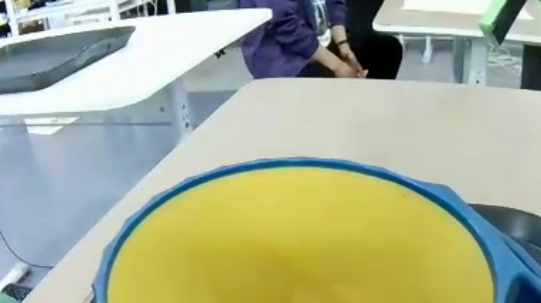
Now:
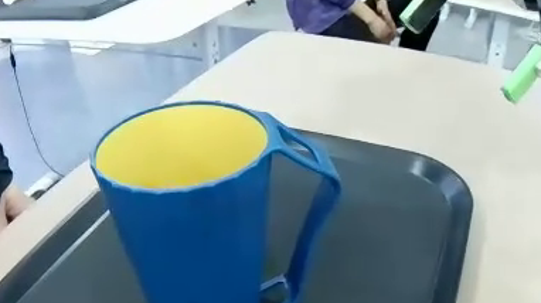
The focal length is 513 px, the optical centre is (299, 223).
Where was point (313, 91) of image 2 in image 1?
[332, 142]
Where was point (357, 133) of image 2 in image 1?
hidden
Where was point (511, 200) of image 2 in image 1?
out of view
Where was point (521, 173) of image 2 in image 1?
out of view
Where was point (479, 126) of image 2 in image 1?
out of view
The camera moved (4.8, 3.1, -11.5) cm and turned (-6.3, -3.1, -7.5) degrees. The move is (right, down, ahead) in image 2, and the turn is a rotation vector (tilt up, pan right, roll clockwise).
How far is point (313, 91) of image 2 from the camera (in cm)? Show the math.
Same point in image 1: (332, 142)
Lens distortion: small
Without the rotation = (332, 142) rotated by (6.3, 3.1, 7.5) degrees = (375, 90)
Parallax in x = 375 - 313 = 62 px
Pixels from centre = 375 - 299 = 76 px
Depth = (focal length * move right - pixels from centre * move ahead) / parallax = (513 * 4.8 - 76 * (-11.5)) / 62 = (2462.4 - (-874)) / 62 = 3336.4 / 62 = 53.8 cm
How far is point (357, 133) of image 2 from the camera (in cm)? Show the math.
Same point in image 1: hidden, so can't triangulate
Depth ≈ 46.2 cm
